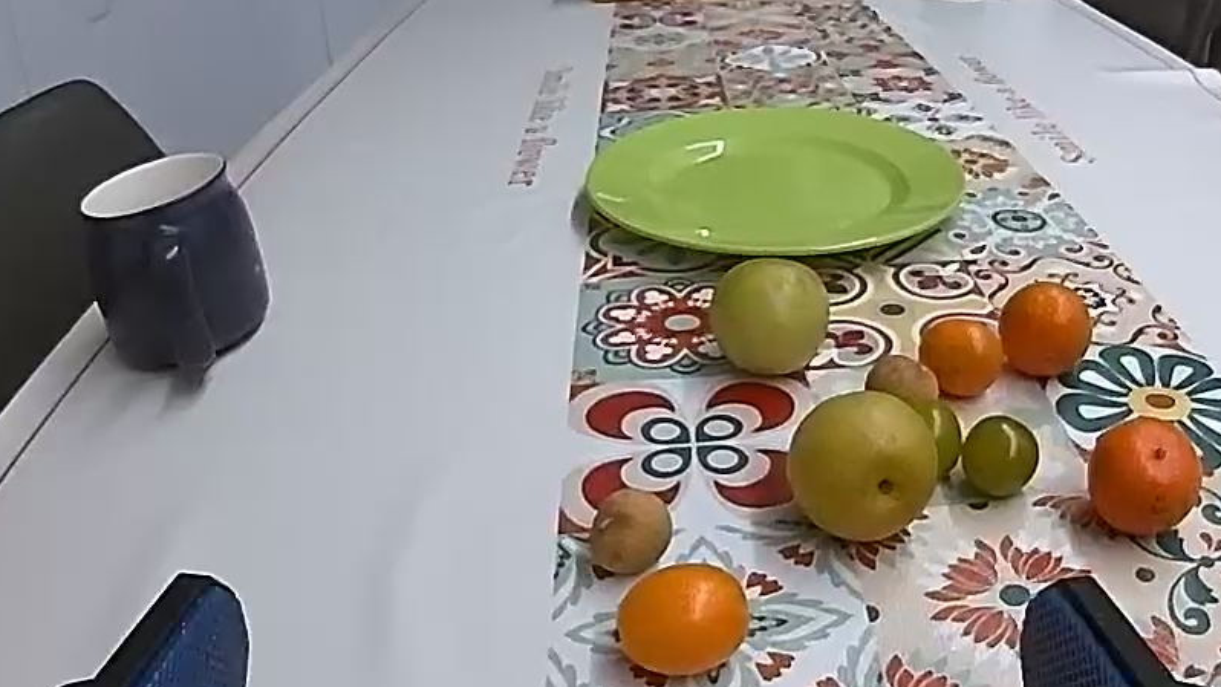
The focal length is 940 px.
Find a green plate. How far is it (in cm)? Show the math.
Position in the image: (793, 178)
Edge pixels: (586, 182), (963, 182)
Size in pixels = 963 - 586 = 377 px
Real size ≈ 21.6 cm
Distance = focal length · real size / size in pixels = 940 · 21.6 / 377 = 53.9 cm
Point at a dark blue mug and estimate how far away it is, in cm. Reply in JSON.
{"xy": [172, 253], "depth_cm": 38.2}
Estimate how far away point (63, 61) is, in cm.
111.3
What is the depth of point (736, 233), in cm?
49.8
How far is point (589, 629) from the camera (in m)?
0.279
